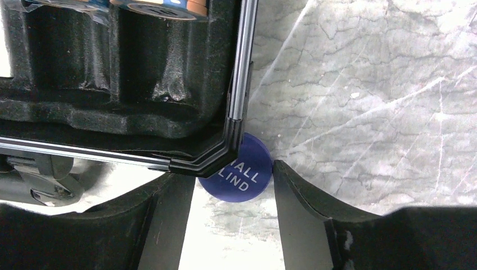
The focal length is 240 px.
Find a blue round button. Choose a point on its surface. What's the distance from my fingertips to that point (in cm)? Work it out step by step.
Where the fingertips would meet: pixel (233, 164), depth ≈ 14.9 cm
Blue round button: pixel (242, 178), depth ≈ 15.1 cm
Ahead = object depth - fingertip depth = 15.1 - 14.9 = 0.2 cm
Right of the fingertips ≈ 0.5 cm
Down from the fingertips ≈ 0.9 cm
Distance = sqrt(ahead^2 + right^2 + down^2) = sqrt(0.2^2 + 0.5^2 + 0.9^2) = 1.0 cm
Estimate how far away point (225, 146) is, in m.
0.097
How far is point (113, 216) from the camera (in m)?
0.064
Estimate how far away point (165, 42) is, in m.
0.125
